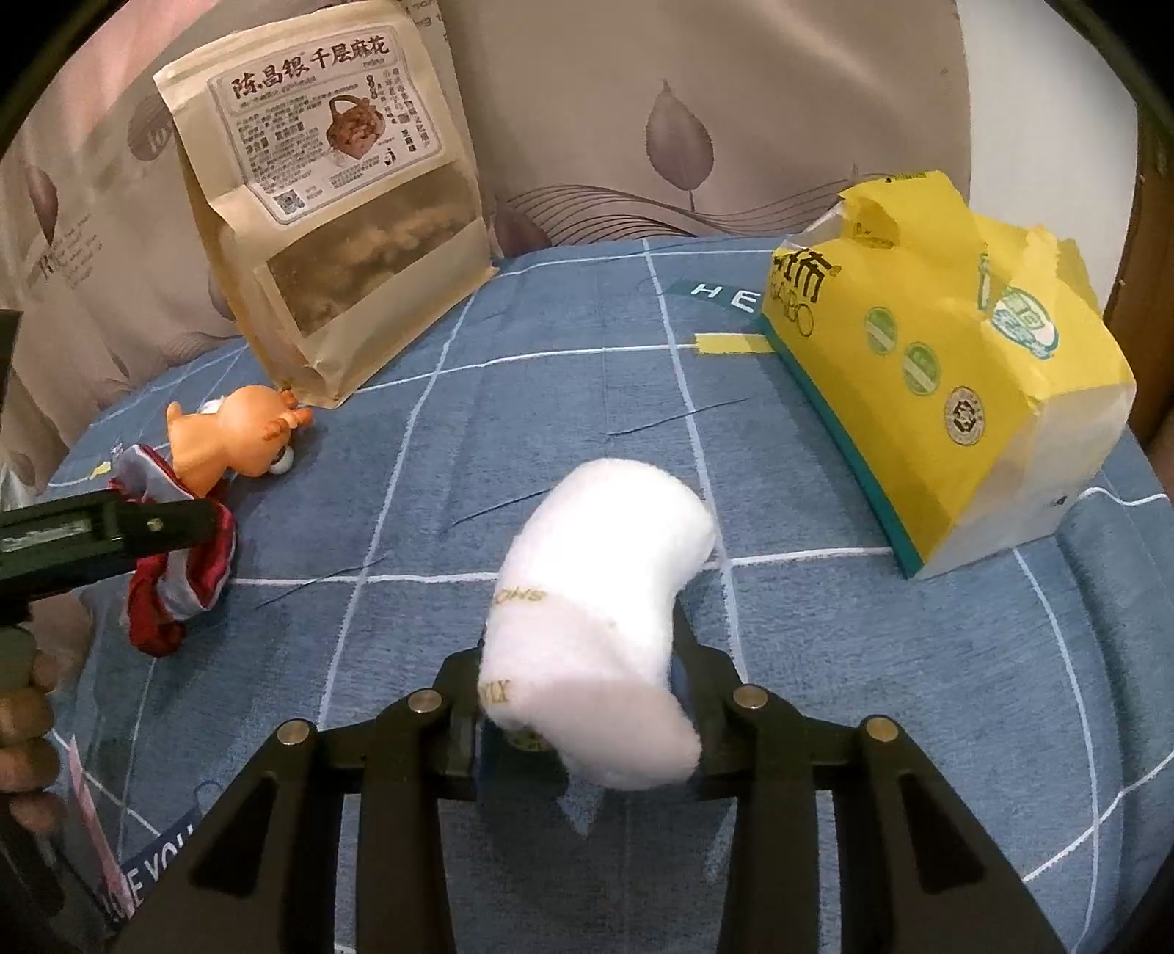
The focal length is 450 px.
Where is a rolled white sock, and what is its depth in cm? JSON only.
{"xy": [602, 602], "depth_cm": 8.7}
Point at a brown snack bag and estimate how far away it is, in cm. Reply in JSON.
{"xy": [330, 198], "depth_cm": 17.4}
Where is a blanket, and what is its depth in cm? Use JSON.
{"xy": [587, 411], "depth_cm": 18.5}
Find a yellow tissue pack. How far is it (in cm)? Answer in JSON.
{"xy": [954, 367], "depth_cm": 8.6}
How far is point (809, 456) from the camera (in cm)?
15.5
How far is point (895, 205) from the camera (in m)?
0.113
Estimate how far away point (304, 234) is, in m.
0.166
